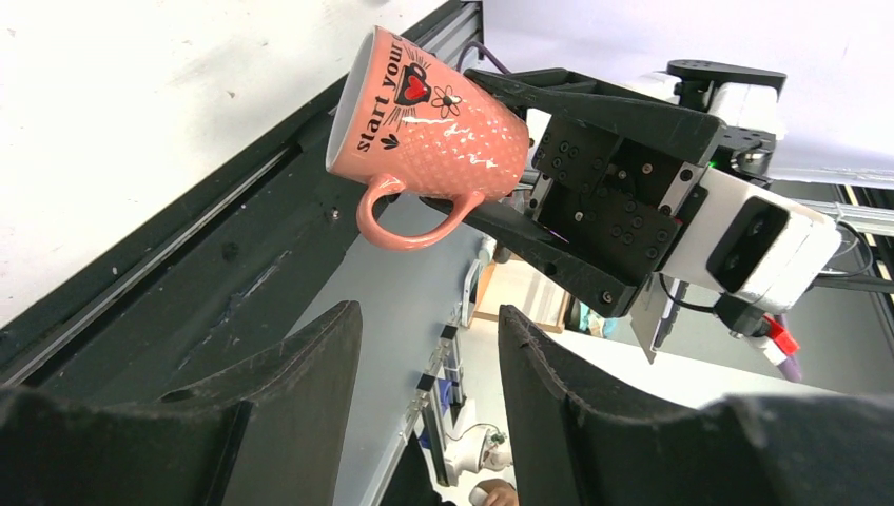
how far sideways is the pink mug at <426, 139> from the tool tip left 0.4 centimeters
How far must you still advance to be level with the pink mug at <426, 139>? 8.1 centimeters
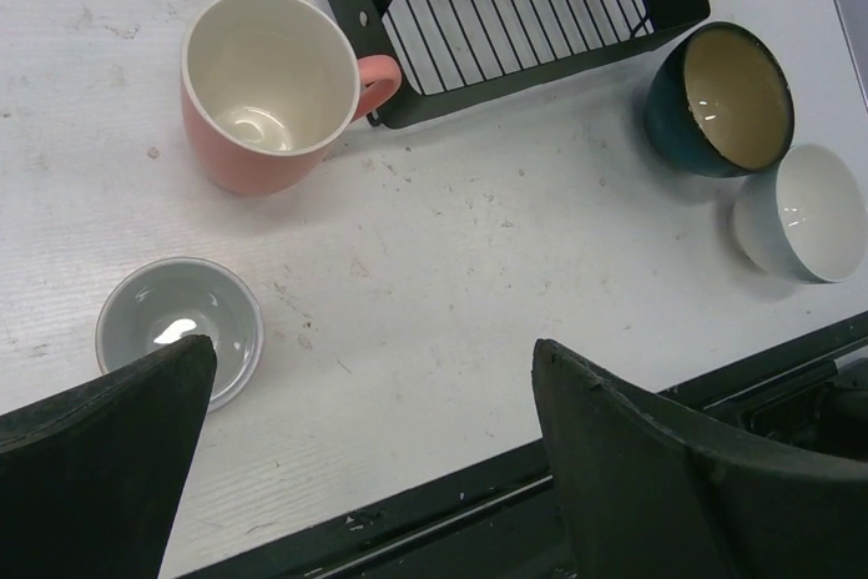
how far sideways is the small white bowl at <783, 245> from the tool tip right 31.5 centimeters
How far must you still advance to be level with the small white bowl at <783, 245>? 21.5 centimeters
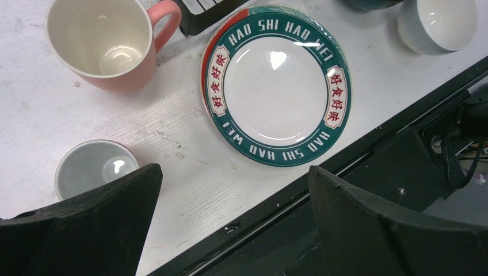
how far sideways is the small white bowl at <99, 161> from the tool tip left 15.4 centimeters
How far must you still advance to be level with the small white bowl at <99, 161>? 7.2 centimeters
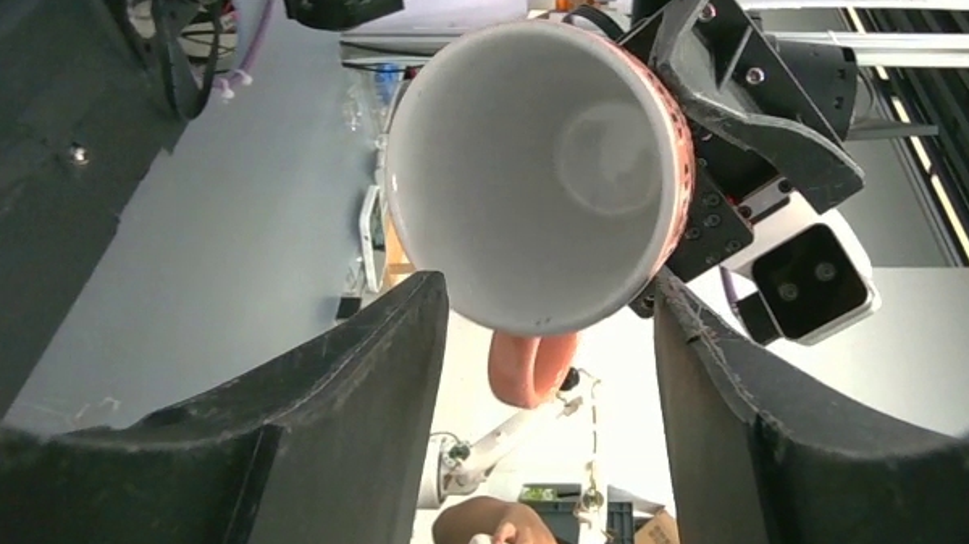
how far sideways is the white orange-handled mug at <540, 152> from the tool tip left 0.3 centimeters
How far must you still advance to be level with the white orange-handled mug at <540, 152>? 3.3 centimeters
